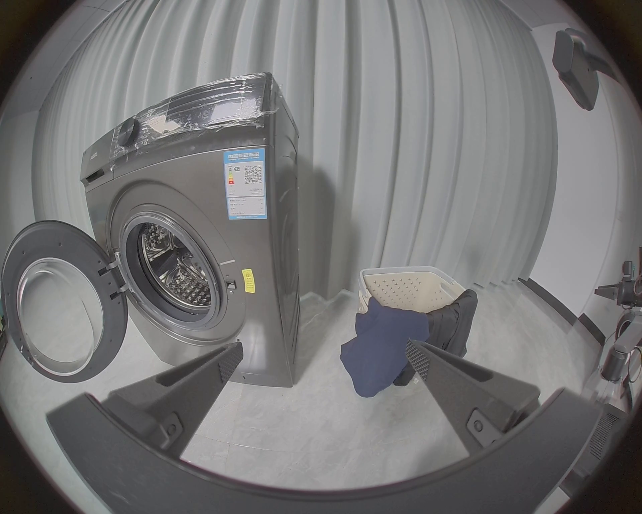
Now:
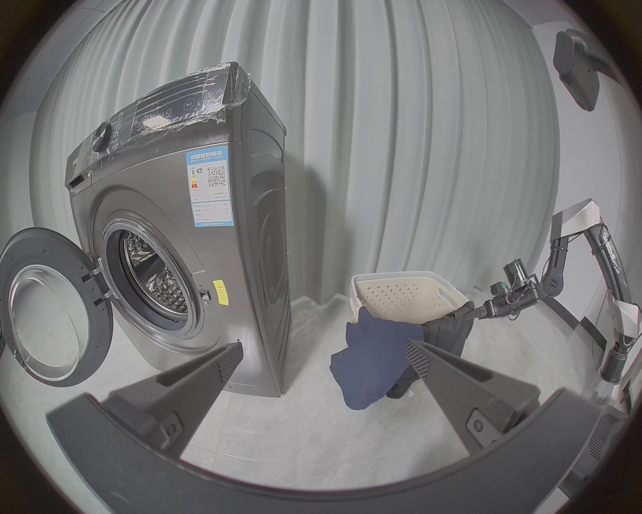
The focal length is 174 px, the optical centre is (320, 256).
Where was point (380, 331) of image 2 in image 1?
[389, 318]
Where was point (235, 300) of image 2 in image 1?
[262, 287]
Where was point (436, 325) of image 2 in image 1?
[439, 314]
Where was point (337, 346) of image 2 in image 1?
[345, 338]
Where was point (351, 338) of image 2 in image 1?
[360, 327]
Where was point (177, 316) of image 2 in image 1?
[193, 308]
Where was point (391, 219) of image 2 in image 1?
[395, 218]
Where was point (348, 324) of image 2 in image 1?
[357, 315]
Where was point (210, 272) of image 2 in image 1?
[239, 262]
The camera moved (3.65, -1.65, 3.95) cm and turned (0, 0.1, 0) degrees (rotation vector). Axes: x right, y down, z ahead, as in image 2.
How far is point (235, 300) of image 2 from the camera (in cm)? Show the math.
Match in image 1: (262, 287)
Lens distortion: too large to triangulate
Depth: about 28.7 cm
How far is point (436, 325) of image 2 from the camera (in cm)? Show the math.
Match in image 1: (439, 314)
Lens distortion: too large to triangulate
Depth: about 41.0 cm
